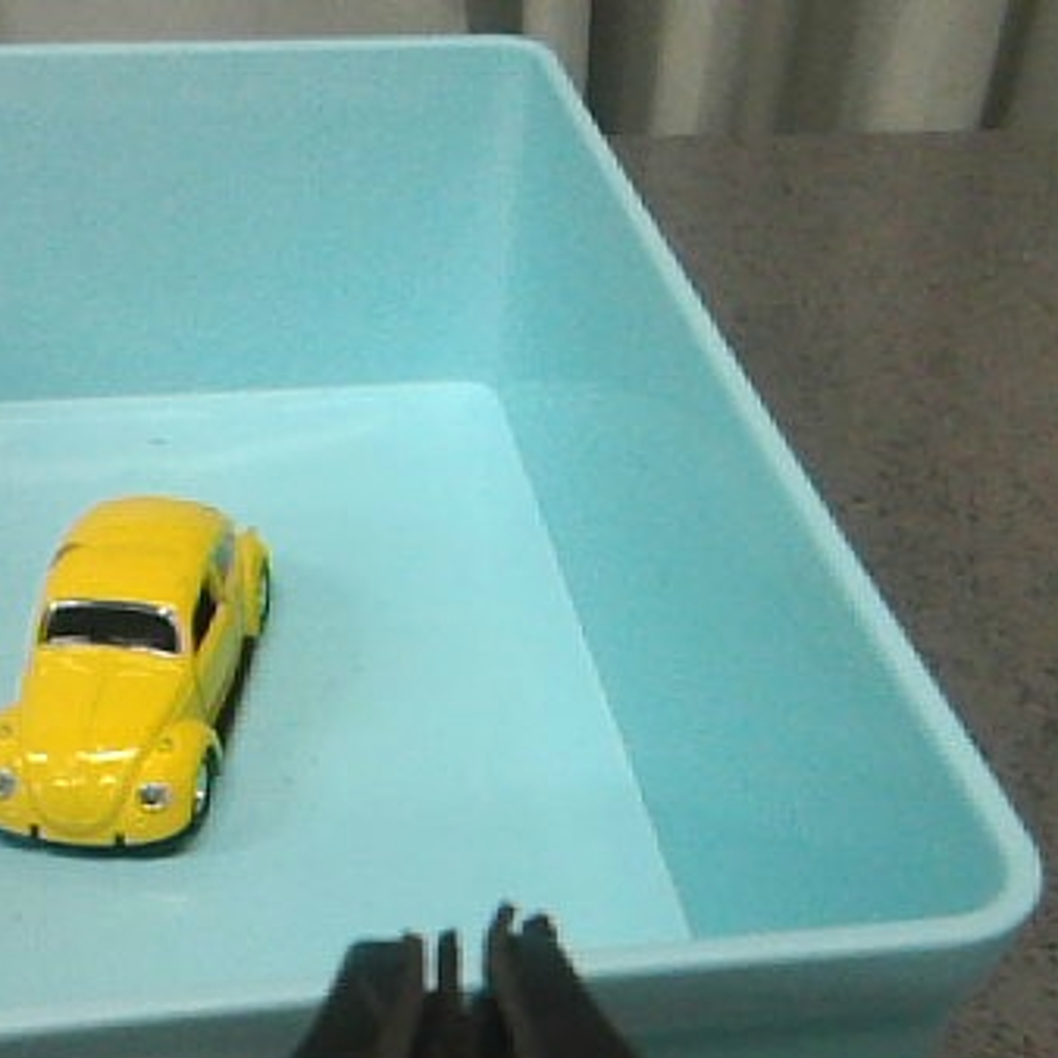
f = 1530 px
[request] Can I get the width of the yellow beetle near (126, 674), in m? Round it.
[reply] 0.05 metres
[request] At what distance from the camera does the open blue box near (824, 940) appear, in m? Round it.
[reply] 0.18 metres
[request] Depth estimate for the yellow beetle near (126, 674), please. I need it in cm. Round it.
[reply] 32 centimetres
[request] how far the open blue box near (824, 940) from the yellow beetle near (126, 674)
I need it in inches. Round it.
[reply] 7 inches
